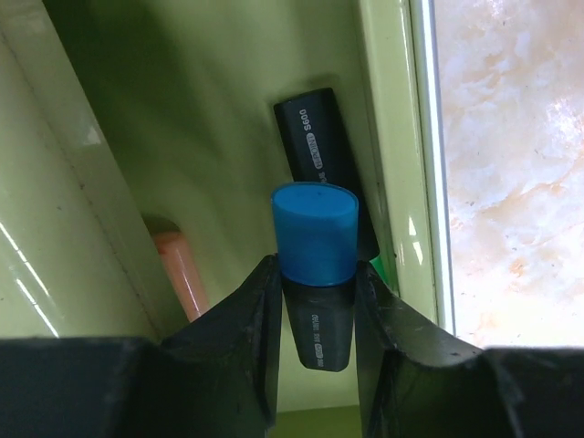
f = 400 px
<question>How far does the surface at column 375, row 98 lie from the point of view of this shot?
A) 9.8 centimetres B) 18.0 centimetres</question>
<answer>A) 9.8 centimetres</answer>
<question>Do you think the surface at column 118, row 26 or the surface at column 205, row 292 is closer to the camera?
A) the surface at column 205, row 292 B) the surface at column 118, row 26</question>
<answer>B) the surface at column 118, row 26</answer>
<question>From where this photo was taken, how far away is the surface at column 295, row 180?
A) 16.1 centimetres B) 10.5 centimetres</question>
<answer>A) 16.1 centimetres</answer>
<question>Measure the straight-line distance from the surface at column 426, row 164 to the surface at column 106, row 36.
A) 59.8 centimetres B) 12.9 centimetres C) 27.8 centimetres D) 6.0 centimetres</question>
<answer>B) 12.9 centimetres</answer>
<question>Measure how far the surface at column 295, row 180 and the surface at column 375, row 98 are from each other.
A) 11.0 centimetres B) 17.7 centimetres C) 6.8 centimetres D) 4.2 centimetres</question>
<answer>C) 6.8 centimetres</answer>
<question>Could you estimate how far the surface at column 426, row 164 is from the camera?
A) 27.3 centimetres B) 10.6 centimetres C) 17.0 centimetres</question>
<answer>B) 10.6 centimetres</answer>
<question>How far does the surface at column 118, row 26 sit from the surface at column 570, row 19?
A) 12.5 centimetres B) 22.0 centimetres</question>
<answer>B) 22.0 centimetres</answer>
